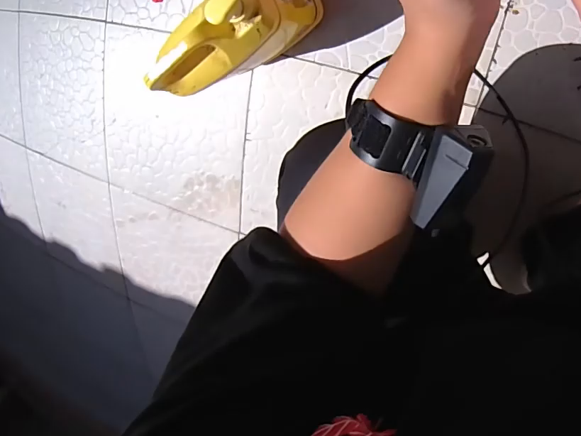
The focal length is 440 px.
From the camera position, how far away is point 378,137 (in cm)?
26.0

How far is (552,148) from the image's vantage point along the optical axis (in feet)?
2.03

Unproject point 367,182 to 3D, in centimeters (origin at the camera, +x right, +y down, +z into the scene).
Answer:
(5.2, -2.4, 29.1)

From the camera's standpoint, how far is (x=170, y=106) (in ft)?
2.91

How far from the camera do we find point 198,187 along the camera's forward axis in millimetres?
941

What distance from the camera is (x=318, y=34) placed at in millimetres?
665

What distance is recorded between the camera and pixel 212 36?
488 millimetres

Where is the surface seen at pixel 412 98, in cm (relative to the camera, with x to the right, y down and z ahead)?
(7.0, -7.1, 24.6)

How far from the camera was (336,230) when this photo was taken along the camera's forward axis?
307 millimetres

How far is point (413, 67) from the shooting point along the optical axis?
0.24 m

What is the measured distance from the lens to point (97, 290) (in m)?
1.28
